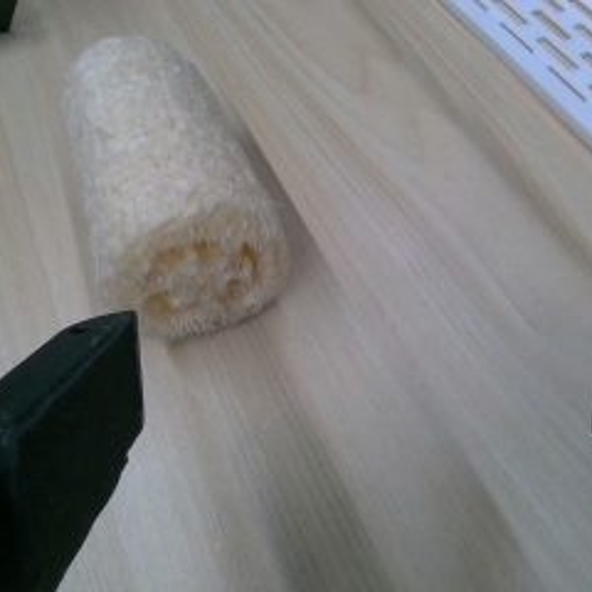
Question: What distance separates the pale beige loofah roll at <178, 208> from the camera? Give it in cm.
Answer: 12.0 centimeters

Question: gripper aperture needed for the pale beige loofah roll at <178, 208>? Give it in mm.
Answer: 43 millimeters

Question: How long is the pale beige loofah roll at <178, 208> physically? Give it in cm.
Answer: 8.9 centimeters

